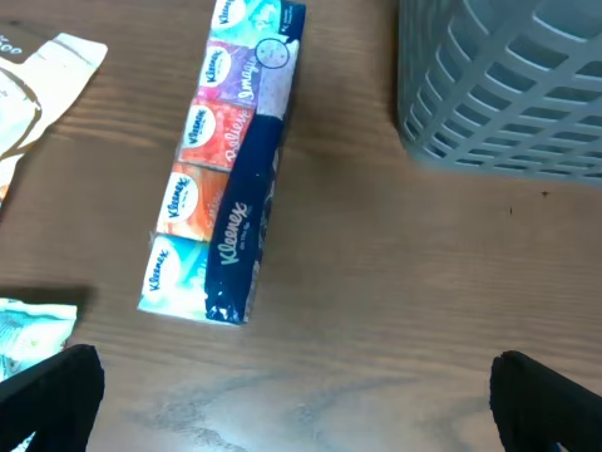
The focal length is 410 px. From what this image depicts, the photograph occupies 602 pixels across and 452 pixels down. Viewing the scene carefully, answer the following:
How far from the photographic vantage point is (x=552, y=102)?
21.1 cm

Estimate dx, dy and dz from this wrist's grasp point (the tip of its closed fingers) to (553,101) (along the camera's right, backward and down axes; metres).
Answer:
(0.132, -0.114, -0.098)

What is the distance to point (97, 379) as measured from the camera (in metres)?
0.096

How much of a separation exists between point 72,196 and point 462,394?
1.189 ft

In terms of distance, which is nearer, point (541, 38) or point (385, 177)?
point (541, 38)

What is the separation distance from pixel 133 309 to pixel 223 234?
10.8 cm

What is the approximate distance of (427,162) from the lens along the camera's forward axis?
0.361 m

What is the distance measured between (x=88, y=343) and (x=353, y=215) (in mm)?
239

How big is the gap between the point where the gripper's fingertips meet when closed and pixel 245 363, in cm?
24.2

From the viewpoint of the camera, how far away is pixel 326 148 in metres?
0.368

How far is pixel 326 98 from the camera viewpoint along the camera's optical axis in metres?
0.380

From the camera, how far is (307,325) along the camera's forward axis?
33.2 centimetres

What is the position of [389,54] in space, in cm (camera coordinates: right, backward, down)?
(8.6, -39.6, -16.7)

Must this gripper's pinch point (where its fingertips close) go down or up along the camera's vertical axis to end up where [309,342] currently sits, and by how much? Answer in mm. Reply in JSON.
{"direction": "down", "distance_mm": 60}

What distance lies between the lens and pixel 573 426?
6.7cm

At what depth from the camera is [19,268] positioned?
0.325 meters

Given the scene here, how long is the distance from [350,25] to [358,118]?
10.1 cm

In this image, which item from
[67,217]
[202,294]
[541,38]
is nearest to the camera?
[541,38]

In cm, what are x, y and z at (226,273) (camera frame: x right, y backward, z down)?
(-5.2, -28.0, 3.2)

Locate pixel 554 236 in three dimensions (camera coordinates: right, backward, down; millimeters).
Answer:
(227, -365, 10)

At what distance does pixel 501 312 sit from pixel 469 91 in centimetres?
20.4

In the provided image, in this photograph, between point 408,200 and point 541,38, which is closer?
point 541,38

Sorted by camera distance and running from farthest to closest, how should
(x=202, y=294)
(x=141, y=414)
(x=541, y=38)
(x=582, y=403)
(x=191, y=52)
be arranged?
(x=191, y=52) → (x=141, y=414) → (x=202, y=294) → (x=541, y=38) → (x=582, y=403)

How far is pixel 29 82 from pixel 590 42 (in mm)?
386

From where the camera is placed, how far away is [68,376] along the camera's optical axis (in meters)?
0.083

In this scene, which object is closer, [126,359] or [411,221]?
[126,359]

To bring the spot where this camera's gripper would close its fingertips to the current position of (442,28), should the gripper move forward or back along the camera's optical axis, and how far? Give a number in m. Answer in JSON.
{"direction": "forward", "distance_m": 0.127}
